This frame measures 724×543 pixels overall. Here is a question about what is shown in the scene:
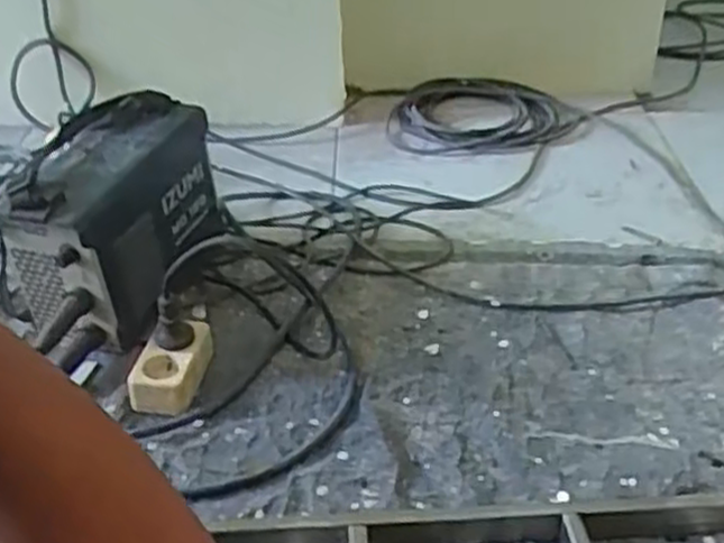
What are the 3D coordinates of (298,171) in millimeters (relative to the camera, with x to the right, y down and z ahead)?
(-94, -147, 1287)

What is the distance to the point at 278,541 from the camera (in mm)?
713

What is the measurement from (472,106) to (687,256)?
19.47 inches

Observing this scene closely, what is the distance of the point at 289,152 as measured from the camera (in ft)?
4.291

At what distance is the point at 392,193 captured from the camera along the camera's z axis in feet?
3.967

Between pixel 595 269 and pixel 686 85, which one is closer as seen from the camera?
pixel 595 269

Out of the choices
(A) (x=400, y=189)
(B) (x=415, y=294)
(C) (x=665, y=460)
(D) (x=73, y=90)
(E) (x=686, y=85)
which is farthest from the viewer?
(E) (x=686, y=85)

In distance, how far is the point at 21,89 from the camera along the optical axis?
1.317 meters

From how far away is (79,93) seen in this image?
53.07 inches

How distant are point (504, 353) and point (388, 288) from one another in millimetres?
171

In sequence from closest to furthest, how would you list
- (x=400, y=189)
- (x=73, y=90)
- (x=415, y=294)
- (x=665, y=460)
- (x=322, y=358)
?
(x=665, y=460) < (x=322, y=358) < (x=415, y=294) < (x=400, y=189) < (x=73, y=90)

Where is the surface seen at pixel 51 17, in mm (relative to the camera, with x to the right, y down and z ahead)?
(-476, -390, 1333)

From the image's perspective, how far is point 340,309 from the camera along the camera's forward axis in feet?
3.288

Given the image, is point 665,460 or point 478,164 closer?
point 665,460

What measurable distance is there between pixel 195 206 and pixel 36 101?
18.30 inches

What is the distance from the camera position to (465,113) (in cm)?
141.7

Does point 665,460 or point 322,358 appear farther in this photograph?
point 322,358

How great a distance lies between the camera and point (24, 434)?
375mm

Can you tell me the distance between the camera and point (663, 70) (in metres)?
1.708

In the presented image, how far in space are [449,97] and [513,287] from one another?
557mm

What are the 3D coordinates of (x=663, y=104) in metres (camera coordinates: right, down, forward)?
(0.508, -0.281, 1.494)

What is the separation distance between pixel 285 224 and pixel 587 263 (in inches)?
15.05

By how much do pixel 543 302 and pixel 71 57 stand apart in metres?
0.812
